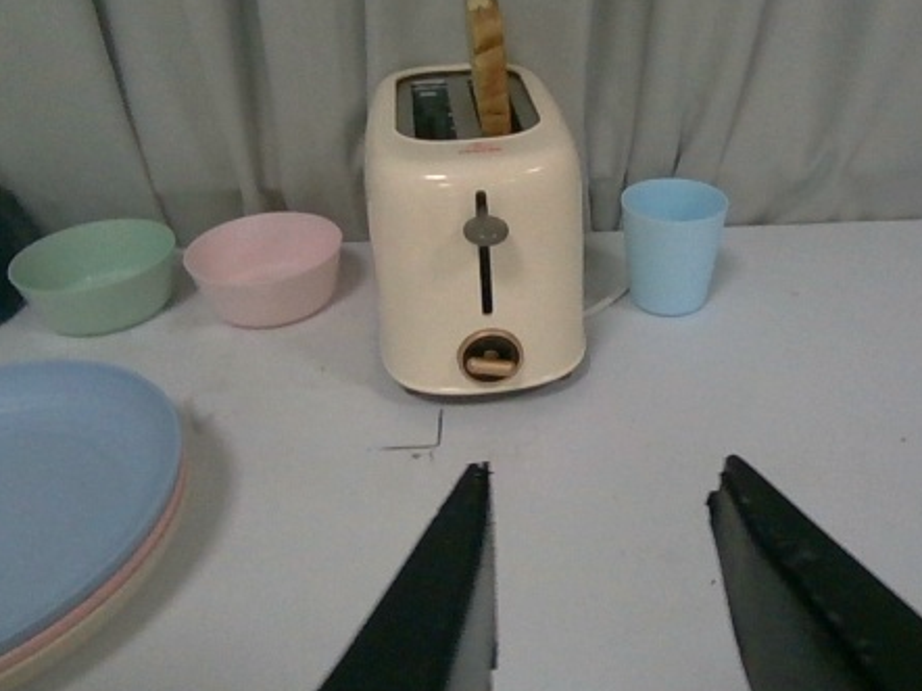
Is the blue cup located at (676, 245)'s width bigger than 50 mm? Yes.
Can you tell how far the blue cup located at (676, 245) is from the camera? Relative to the camera, the blue cup located at (676, 245) sits at a depth of 576 mm.
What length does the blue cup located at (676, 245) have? In real life, the blue cup located at (676, 245) is about 107 mm long.
